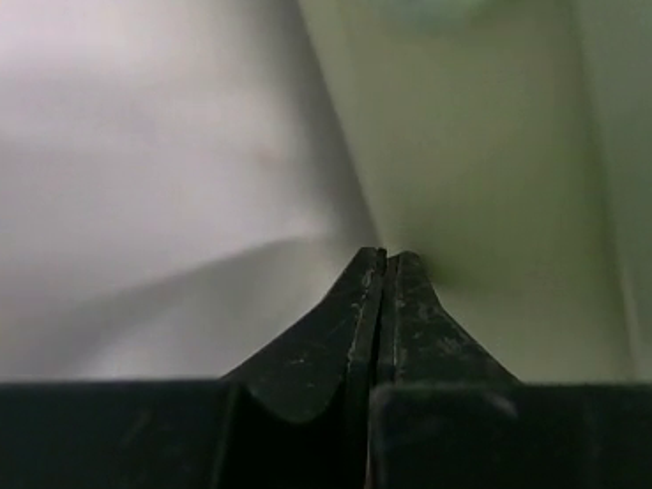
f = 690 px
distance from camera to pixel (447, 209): 13.7 cm.
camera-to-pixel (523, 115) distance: 11.3 cm.
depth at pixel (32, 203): 13.7 cm.
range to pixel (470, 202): 13.2 cm.
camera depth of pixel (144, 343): 15.8 cm.
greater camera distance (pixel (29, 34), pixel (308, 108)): Pixel (308, 108).
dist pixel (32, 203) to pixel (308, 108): 6.9 cm.
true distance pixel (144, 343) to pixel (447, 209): 7.2 cm.
